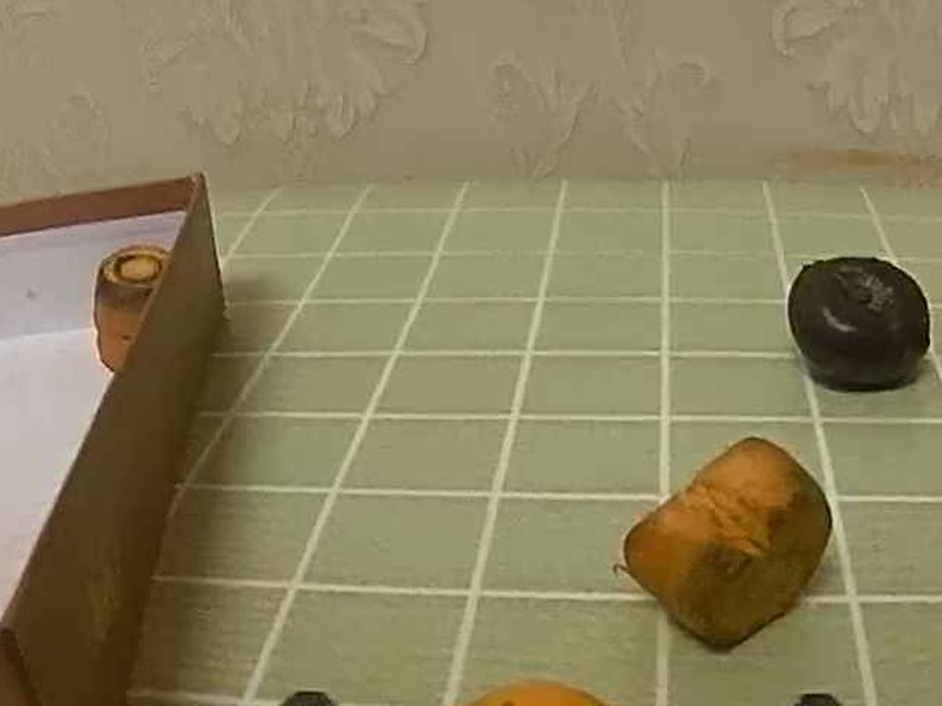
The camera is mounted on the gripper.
<question>A puck slides from the brown box at (x=98, y=515) horizontally toward the left border of the image. Will it go over the image's central vertical line? Answer in JSON.</question>
<answer>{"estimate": "no"}</answer>
<question>Assuming the dark round fruit at (x=858, y=322) and the greenish carrot chunk were identical in real size, which would cover fewer pixels, the dark round fruit at (x=858, y=322) or the greenish carrot chunk? Answer in JSON.</question>
<answer>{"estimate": "the dark round fruit"}</answer>
<question>Placing a thin print of this photo face up on a lightbox and looking down, which side would the greenish carrot chunk appear on: right or left? Answer in JSON.</question>
<answer>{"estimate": "right"}</answer>
<question>Suppose the photo is turned upside down. Does the dark round fruit at (x=858, y=322) end up nearer the bottom than the greenish carrot chunk? Answer in JSON.</question>
<answer>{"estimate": "yes"}</answer>
